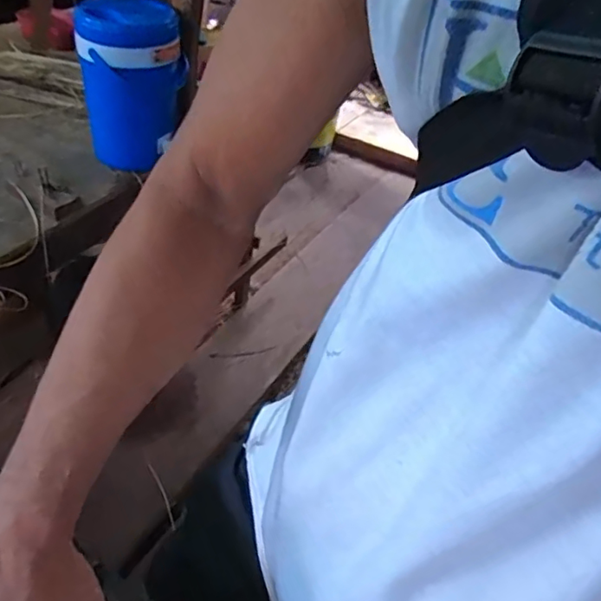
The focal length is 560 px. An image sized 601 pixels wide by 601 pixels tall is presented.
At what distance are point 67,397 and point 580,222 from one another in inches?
10.51

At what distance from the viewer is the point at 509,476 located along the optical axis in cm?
20.1

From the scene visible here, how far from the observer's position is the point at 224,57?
276 mm

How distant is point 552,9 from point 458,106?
0.044 m

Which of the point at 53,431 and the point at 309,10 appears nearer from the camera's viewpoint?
the point at 309,10

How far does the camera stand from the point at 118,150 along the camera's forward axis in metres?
0.956

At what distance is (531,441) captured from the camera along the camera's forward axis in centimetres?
19.6

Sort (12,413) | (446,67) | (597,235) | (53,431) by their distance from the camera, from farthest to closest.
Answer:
(12,413)
(53,431)
(446,67)
(597,235)

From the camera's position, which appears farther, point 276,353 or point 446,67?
point 276,353

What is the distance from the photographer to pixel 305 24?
238 mm

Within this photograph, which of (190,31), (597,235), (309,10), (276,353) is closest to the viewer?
(597,235)

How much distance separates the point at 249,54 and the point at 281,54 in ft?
0.074

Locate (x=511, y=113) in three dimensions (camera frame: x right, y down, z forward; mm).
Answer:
(61, -55, 167)

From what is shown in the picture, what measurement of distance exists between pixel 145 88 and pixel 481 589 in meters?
0.861

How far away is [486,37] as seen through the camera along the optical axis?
0.574 ft

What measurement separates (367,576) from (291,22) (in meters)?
0.263

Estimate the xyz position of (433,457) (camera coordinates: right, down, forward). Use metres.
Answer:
(0.056, 0.068, 0.249)

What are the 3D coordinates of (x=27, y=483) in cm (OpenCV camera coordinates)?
(-15.0, 10.0, 29.7)

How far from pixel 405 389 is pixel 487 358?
0.045m

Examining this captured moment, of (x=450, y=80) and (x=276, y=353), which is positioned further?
(x=276, y=353)

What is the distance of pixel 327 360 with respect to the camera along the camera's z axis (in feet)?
0.910

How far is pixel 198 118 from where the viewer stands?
30.0cm

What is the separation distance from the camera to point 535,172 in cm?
17.8
